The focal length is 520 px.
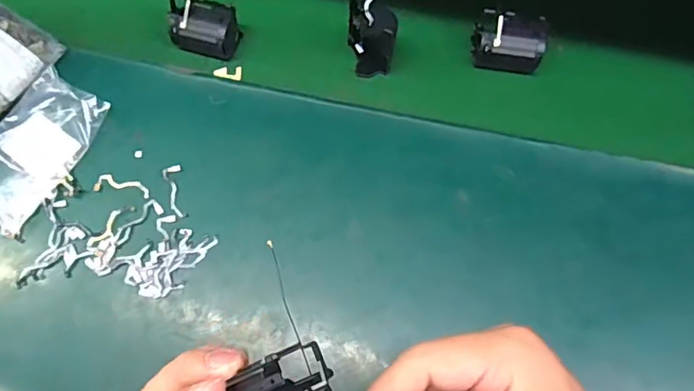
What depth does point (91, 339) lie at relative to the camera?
440 mm

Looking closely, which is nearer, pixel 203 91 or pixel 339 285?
pixel 339 285

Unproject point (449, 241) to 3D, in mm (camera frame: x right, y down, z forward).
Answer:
(93, 41, 464)

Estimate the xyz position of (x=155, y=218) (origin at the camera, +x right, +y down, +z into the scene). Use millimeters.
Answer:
(-178, 21, 478)

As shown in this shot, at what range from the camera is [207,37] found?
52.4 centimetres

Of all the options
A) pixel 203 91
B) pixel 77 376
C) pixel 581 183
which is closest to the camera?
pixel 77 376

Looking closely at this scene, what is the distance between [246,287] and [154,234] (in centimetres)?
10.0

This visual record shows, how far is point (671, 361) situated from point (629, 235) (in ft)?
0.36

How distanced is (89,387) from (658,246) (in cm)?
50.1

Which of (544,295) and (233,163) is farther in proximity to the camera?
(233,163)

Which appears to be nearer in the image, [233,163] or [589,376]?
[589,376]

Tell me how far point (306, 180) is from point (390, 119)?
10.0cm

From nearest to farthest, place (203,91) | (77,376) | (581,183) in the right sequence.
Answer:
1. (77,376)
2. (581,183)
3. (203,91)

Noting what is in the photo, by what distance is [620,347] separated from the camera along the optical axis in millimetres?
435

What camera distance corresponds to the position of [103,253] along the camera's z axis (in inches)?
18.39

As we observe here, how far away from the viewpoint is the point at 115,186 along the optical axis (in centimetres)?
48.9

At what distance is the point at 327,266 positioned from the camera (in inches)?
18.53

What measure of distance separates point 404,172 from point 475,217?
7.8 centimetres

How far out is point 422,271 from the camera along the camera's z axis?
46.0 cm

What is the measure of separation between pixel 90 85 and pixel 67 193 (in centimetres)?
11.4

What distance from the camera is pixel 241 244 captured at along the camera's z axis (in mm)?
475

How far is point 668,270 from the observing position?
1.477 feet

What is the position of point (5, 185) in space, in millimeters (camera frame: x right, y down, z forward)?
(-318, -9, 480)
